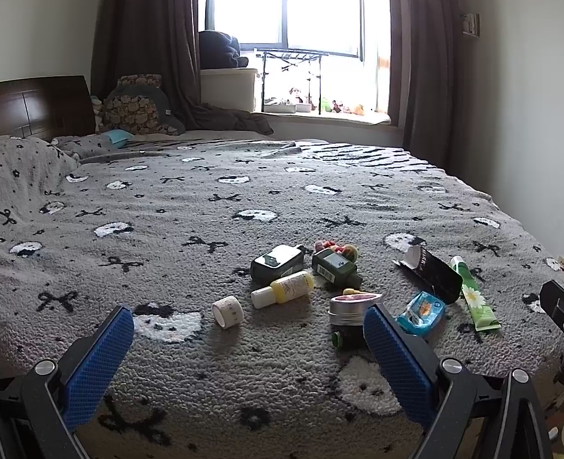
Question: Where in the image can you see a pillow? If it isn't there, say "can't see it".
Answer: [137, 109]

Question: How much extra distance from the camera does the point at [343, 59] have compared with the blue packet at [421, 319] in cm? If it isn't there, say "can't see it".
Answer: Approximately 188 cm.

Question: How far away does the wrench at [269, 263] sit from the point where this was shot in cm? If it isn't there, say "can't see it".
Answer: can't see it

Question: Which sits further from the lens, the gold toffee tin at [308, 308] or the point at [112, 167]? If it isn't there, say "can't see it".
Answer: can't see it

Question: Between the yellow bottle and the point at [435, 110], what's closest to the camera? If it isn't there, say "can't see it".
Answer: The yellow bottle.

